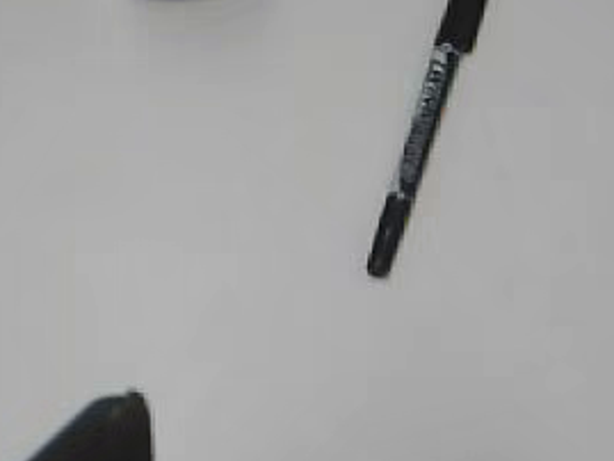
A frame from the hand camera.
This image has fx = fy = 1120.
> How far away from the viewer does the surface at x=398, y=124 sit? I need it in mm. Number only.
404
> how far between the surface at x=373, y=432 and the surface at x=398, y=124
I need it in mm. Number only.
114
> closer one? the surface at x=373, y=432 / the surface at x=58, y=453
surface at x=58, y=453
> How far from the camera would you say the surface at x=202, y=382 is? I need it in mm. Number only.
363
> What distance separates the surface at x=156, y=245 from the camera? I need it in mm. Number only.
384
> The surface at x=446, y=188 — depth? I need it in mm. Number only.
392
